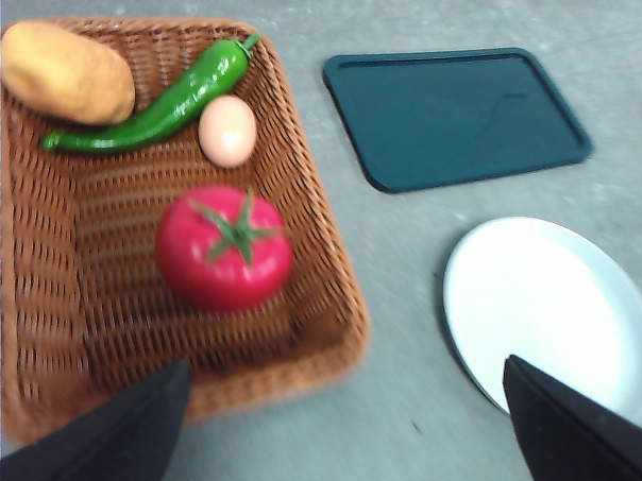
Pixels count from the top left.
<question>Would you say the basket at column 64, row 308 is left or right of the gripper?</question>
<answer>left</answer>
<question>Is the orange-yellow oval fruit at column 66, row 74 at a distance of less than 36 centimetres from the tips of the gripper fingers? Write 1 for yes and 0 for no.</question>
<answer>1</answer>
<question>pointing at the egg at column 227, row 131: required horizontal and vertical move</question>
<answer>8.9 centimetres left, 3.2 centimetres up</answer>
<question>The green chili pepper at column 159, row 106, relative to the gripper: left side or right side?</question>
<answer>left</answer>
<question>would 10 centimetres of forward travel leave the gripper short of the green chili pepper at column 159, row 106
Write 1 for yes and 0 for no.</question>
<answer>1</answer>
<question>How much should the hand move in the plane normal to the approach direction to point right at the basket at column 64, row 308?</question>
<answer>17.4 centimetres left, 6.3 centimetres down</answer>
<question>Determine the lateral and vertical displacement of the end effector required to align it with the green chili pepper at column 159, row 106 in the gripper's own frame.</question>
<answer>14.2 centimetres left, 4.8 centimetres up</answer>
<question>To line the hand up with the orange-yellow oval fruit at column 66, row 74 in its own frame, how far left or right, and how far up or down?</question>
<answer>17.3 centimetres left, 7.1 centimetres up</answer>
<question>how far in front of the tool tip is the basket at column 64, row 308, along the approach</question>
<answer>about 16.0 centimetres</answer>
